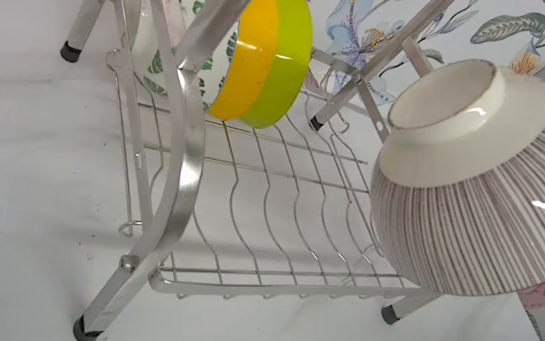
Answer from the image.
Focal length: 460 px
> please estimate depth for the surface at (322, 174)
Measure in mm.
549 millimeters.
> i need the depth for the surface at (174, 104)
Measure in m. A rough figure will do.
0.22 meters.
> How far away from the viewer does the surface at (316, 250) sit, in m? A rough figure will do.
0.47 meters.
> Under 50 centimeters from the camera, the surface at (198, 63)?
Yes.
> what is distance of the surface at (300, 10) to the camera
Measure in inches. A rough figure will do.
14 inches.
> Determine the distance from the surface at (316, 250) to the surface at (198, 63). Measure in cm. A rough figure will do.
28 centimeters.
